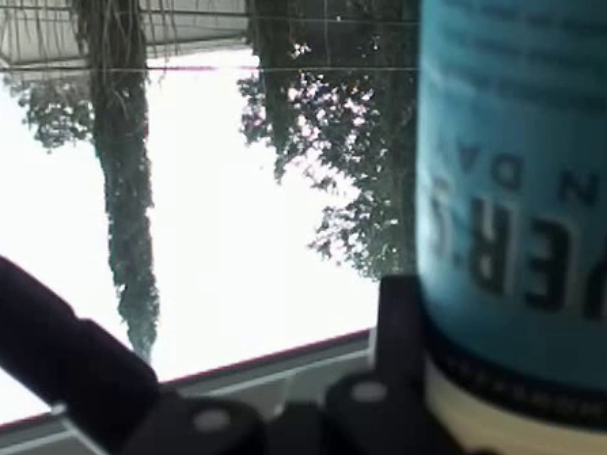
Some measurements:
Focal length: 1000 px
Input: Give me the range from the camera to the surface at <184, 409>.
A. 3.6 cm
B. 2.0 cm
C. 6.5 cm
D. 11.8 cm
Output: D.
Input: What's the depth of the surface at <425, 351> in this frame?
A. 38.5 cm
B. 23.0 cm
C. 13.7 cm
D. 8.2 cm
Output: C.
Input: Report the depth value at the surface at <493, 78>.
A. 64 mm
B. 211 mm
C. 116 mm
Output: C.
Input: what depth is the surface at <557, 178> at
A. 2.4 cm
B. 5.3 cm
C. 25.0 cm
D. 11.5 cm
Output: D.
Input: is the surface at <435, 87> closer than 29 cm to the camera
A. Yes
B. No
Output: A.
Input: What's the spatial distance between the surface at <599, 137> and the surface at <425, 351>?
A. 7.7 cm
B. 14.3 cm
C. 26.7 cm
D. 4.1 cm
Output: D.
